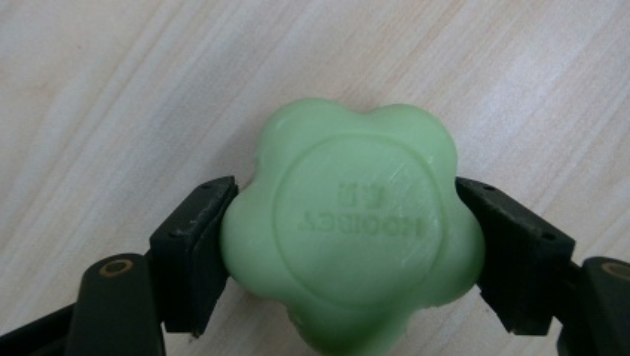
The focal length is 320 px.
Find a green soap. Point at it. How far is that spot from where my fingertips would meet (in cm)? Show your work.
Where the fingertips would meet: pixel (344, 196), depth ≈ 11.2 cm
Green soap: pixel (352, 239), depth ≈ 6.7 cm
Ahead = object depth - fingertip depth = 6.7 - 11.2 = -4.5 cm
Right of the fingertips ≈ -0.3 cm
Down from the fingertips ≈ 0.6 cm
Straight-line distance = √(ahead² + right² + down²) = √((-4.5)² + (-0.3)² + 0.6²) = 4.5 cm
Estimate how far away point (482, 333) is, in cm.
11.3
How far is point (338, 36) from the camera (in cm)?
10.7
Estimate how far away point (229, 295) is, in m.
0.111
